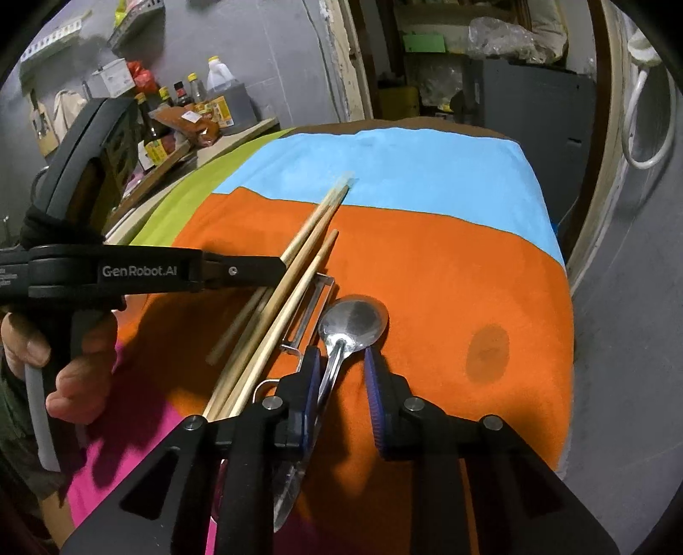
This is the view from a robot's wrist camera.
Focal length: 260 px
Compare the depth of pixel (167, 334) and pixel (478, 180). Which is farther?
(a) pixel (167, 334)
(b) pixel (478, 180)
b
At what distance from the camera does pixel (151, 267) appear?
(a) 0.079 m
(b) 0.116 m
(c) 0.054 m
a
camera to pixel (479, 110) distance pls
(a) 1.381 m
(b) 0.716 m
b
